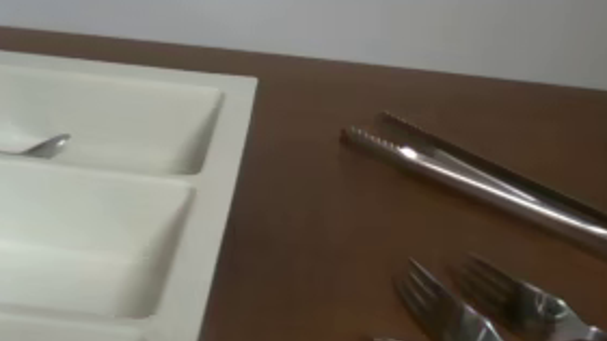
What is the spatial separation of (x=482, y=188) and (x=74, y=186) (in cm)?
24.8

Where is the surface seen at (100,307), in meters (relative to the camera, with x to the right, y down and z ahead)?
(-0.095, 0.064, 0.325)

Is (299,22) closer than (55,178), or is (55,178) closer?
(55,178)

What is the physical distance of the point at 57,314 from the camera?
25.3cm

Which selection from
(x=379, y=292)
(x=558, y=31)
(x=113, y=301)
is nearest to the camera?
(x=113, y=301)

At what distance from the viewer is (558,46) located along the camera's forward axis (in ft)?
1.996

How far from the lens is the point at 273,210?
0.414m

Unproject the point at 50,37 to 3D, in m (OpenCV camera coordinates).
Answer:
(-0.219, -0.115, 0.600)

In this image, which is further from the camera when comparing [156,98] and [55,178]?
[156,98]

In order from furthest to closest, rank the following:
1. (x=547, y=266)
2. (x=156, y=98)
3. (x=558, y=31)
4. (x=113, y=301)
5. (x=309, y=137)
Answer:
(x=558, y=31)
(x=309, y=137)
(x=156, y=98)
(x=547, y=266)
(x=113, y=301)

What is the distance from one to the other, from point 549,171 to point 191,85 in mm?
252

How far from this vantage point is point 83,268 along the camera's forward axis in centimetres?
34.6

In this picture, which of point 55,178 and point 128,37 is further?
point 128,37

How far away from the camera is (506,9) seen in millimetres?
592

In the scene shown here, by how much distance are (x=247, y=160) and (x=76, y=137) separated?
110 mm

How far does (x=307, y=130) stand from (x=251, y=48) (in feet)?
0.480

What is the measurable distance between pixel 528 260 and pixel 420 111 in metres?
0.182

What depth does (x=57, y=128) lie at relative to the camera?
1.443 feet

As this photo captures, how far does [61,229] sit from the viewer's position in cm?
35.0

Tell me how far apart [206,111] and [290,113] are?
10.6 centimetres

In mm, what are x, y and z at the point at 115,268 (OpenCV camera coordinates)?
(-95, 49, 348)

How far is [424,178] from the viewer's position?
18.20 inches

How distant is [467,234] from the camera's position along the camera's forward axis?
16.31 inches
